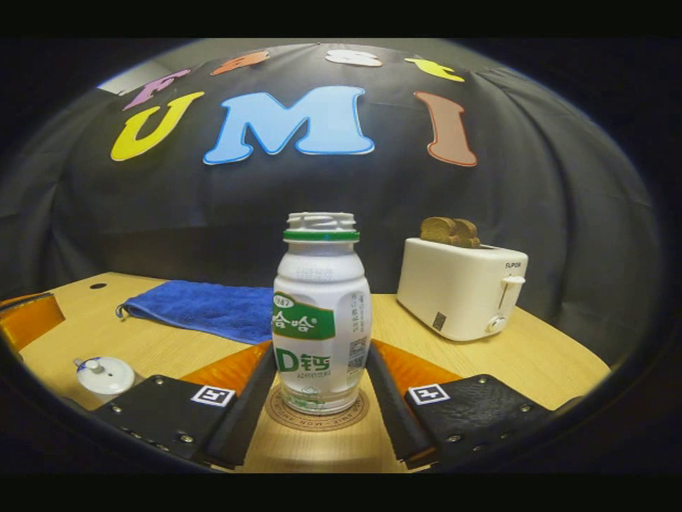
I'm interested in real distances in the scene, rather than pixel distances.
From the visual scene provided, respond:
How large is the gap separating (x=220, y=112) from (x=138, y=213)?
1.230ft

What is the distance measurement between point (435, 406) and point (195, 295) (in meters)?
0.439

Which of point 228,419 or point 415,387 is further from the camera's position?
point 415,387

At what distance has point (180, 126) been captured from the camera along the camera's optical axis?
1.326ft

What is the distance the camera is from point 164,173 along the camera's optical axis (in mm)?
436

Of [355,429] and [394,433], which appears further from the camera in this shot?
[355,429]

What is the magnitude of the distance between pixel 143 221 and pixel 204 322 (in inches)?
17.20

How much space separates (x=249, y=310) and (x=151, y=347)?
16.5 centimetres

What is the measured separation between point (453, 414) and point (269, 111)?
1.922 ft

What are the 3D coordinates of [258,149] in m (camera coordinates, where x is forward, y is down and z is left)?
(0.432, -0.264, 0.163)

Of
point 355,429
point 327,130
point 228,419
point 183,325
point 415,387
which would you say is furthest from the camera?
point 327,130

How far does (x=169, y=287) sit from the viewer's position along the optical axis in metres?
0.389

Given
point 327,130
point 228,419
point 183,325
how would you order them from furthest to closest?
point 327,130 > point 183,325 > point 228,419

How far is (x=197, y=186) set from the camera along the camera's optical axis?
0.450 meters

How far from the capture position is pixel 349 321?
0.358 feet

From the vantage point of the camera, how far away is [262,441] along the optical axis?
10.3cm

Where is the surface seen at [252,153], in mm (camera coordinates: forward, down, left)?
(433, -256, 176)

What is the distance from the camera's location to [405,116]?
1.435ft

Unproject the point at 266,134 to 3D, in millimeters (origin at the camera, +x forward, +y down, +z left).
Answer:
(424, -303, 143)

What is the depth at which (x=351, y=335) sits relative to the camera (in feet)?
0.364

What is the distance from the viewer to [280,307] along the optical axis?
10.9 cm

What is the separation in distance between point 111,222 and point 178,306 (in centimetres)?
44.6

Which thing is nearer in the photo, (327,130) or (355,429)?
(355,429)
